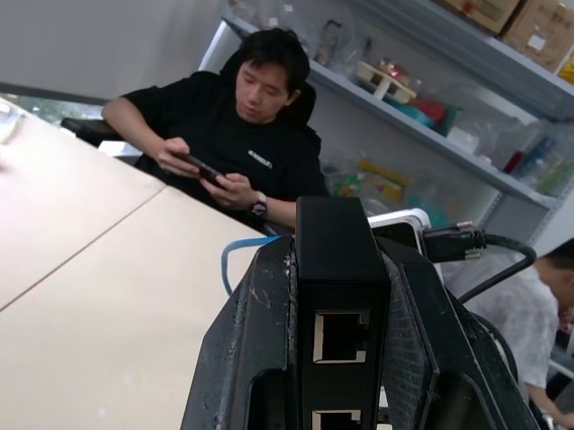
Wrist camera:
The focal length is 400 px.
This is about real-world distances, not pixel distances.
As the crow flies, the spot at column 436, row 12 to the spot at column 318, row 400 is 150.7cm.
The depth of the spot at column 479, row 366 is 5.9cm.
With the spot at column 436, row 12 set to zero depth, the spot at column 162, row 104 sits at -22.3cm.
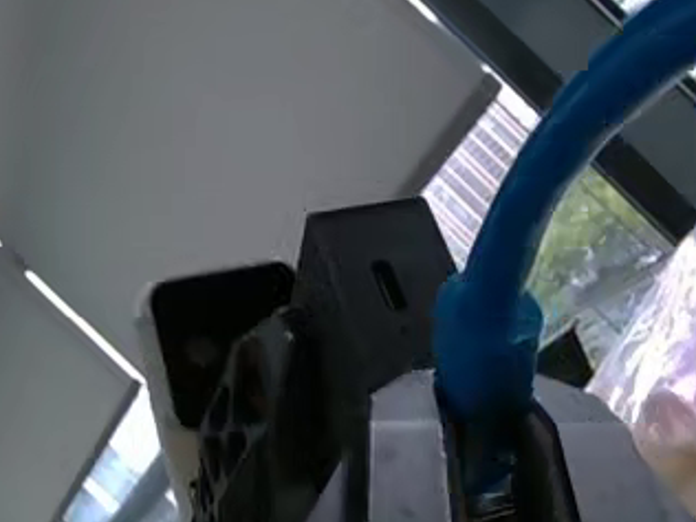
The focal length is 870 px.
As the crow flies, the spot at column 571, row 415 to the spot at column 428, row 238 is 7.5cm.
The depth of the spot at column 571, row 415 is 8.0cm.
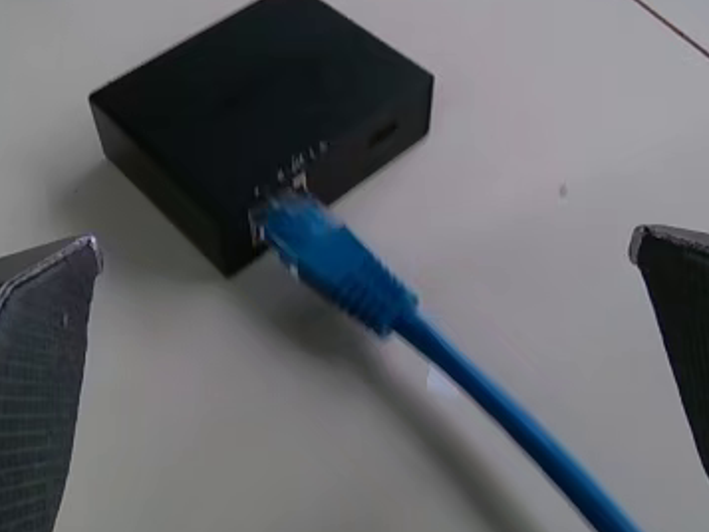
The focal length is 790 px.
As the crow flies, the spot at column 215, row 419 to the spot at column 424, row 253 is 5.7cm.
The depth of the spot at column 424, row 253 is 17.2cm.
